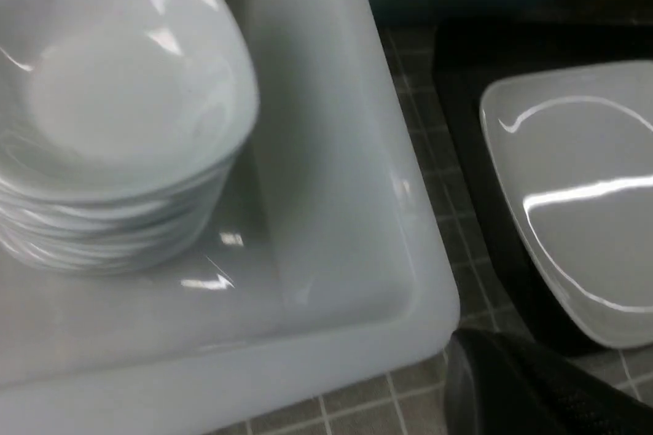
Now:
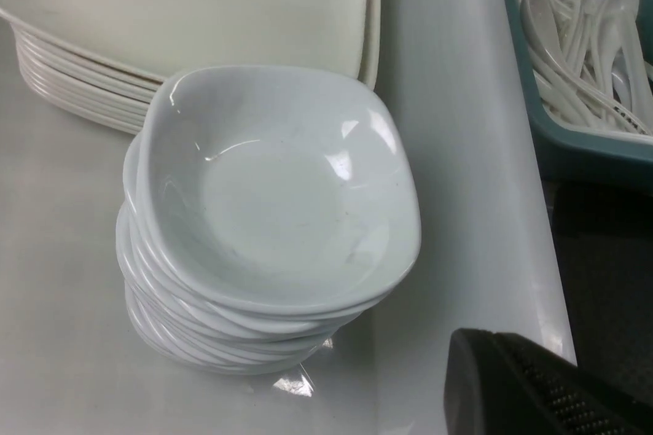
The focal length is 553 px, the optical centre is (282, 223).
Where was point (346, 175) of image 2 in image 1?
[176, 49]
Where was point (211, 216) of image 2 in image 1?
[41, 122]
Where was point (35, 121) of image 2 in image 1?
out of view
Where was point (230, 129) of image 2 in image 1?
[42, 27]
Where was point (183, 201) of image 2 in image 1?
[5, 113]
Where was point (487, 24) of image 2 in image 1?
out of view
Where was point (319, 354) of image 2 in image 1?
[215, 238]
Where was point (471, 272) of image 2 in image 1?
[326, 120]
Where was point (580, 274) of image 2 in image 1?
[451, 104]
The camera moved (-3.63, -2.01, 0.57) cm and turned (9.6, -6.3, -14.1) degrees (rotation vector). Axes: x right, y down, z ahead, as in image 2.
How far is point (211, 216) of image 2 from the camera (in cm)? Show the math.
Same point in image 1: (41, 122)
Lens distortion: small
With the camera's turn undone = (41, 122) rotated by (-9.6, 6.3, 14.1) degrees = (133, 172)
Parallax in x = 133 - 211 = -78 px
Pixels from centre = 133 - 282 = -149 px
Depth = (focal length * move right - pixels from centre * move ahead) / parallax = (553 * (-3.63) - (-149) * 0.57) / (-78) = (-2007.39 - (-84.93)) / (-78) = -1922.46 / (-78) = 24.6 cm
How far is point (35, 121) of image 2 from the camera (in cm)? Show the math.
Same point in image 1: out of view, so can't triangulate
Estimated depth ~ 37.7 cm
